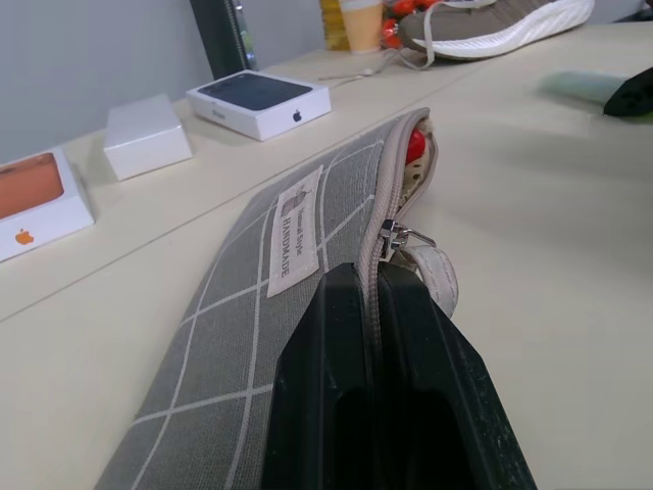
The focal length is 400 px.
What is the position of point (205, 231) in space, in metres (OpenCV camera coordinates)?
(-0.079, -0.010, 0.264)

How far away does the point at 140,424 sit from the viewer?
143 mm

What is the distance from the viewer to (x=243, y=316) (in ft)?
0.465

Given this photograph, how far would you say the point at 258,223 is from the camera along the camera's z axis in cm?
17.8

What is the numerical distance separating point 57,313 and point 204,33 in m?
0.826

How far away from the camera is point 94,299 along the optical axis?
22.3 cm

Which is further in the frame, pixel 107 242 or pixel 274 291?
pixel 107 242

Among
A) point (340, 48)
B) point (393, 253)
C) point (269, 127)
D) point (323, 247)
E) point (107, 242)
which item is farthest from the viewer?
point (340, 48)

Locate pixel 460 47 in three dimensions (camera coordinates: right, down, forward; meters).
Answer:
(0.156, -0.231, 0.465)

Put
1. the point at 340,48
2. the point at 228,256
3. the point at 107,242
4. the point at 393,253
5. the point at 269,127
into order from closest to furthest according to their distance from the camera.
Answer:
1. the point at 393,253
2. the point at 228,256
3. the point at 107,242
4. the point at 269,127
5. the point at 340,48

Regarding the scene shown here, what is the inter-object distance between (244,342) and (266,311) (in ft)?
0.041

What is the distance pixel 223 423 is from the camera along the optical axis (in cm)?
11.4

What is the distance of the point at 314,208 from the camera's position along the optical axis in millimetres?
146

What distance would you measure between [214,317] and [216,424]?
48mm

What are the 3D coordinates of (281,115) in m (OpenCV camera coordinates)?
(-0.043, -0.125, 0.386)

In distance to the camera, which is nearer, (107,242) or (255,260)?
(255,260)

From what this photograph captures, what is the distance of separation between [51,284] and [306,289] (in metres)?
0.205

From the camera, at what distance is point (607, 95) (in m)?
0.314

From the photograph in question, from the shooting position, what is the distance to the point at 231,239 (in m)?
0.201

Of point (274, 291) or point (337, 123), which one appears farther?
point (337, 123)

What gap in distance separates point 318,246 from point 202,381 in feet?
0.197

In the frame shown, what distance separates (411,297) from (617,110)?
0.992 feet

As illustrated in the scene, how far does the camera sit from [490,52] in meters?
0.472
